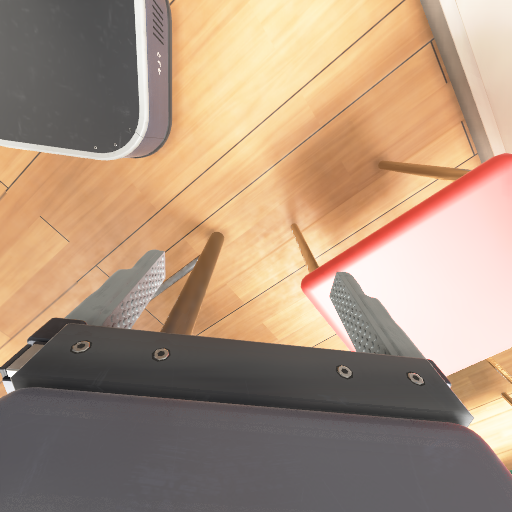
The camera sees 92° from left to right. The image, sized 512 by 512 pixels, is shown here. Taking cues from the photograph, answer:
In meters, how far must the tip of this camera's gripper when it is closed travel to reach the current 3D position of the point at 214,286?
0.919

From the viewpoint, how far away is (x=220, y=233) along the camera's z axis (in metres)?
0.934

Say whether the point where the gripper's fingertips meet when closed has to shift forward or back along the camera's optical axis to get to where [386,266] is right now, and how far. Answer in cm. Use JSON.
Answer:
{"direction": "forward", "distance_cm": 32.0}

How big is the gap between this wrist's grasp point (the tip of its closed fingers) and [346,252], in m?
0.382

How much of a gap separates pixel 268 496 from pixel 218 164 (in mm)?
904

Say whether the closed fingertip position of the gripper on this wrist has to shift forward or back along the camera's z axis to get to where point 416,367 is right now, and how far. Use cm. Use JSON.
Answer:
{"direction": "back", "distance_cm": 8.9}

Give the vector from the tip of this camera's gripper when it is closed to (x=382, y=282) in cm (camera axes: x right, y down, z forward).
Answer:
(25.8, 4.1, 33.5)

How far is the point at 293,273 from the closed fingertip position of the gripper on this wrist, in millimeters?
884

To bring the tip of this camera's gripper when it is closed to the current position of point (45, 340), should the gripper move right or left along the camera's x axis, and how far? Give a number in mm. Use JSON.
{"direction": "left", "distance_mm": 62}

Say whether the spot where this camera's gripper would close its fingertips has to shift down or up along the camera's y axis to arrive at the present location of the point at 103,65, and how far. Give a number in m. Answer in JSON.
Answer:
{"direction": "up", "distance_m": 0.430}

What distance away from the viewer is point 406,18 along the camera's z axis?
703mm

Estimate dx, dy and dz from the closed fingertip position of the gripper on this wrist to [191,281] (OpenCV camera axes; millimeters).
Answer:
(-150, 49, 427)

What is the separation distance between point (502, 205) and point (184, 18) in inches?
35.66

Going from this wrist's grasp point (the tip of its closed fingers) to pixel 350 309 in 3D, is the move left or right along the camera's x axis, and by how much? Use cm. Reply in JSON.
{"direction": "right", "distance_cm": 5.5}

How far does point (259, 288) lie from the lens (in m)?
1.061

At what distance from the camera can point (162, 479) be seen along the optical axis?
0.137 feet

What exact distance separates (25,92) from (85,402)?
0.814 metres

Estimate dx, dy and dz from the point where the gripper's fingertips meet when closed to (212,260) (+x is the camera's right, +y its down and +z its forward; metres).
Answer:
(-0.124, 0.001, 0.561)

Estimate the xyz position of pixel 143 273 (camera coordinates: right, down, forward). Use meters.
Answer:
(-0.058, 0.009, 0.128)

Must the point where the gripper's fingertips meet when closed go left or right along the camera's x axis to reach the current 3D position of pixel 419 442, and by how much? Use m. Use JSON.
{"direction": "right", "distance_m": 0.039}
